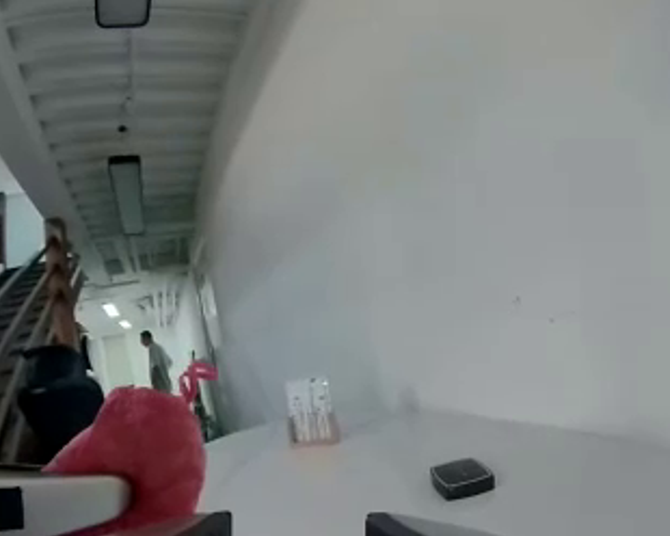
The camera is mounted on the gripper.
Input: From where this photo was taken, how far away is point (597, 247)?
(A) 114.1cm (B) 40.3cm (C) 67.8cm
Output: (B)
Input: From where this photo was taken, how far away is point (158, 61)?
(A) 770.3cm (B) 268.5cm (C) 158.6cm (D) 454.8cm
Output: (C)
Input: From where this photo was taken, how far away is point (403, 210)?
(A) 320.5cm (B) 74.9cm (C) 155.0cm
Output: (B)
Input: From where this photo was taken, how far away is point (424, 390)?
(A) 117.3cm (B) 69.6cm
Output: (B)
